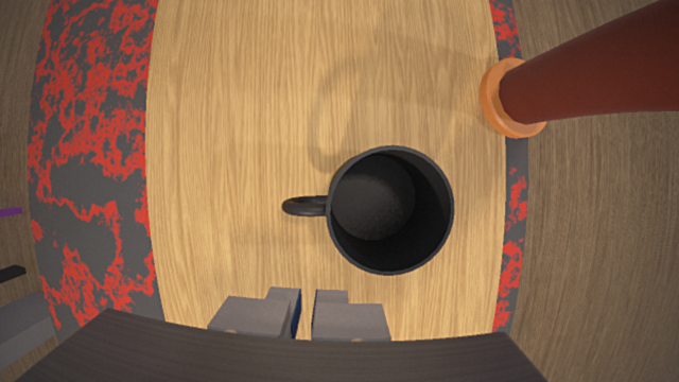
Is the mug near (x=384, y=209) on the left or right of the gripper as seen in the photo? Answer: Right.
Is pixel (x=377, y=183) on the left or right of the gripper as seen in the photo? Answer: Right.
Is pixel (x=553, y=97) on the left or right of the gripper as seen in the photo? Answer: Right.
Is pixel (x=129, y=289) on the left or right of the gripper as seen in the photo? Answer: Left.
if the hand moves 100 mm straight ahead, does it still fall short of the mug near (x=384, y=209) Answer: Yes.
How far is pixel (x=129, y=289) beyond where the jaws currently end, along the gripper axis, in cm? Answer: Approx. 17.4 cm.
